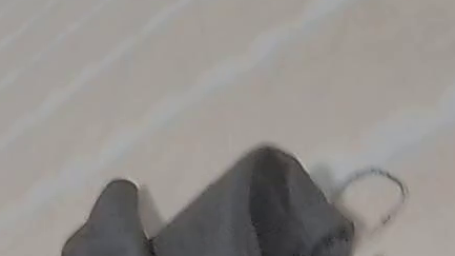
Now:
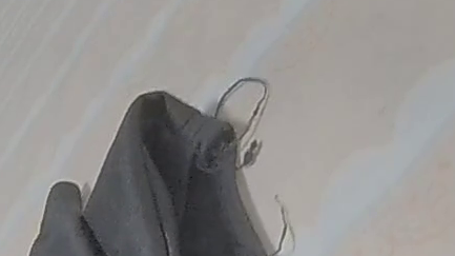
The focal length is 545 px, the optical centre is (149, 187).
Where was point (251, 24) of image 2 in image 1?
[397, 102]
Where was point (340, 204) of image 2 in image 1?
out of view
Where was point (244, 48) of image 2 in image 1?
[382, 128]
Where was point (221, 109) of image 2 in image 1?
[342, 194]
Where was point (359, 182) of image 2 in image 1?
out of view
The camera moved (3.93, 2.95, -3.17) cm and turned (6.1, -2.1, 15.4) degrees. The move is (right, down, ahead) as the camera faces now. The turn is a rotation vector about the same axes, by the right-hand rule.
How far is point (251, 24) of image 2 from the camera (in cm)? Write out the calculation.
Same point in image 1: (397, 102)
Lens distortion: too large to triangulate
Depth ~ 19.5 cm
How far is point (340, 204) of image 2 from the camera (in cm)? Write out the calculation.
Same point in image 1: out of view, so can't triangulate
Depth ~ 13.4 cm
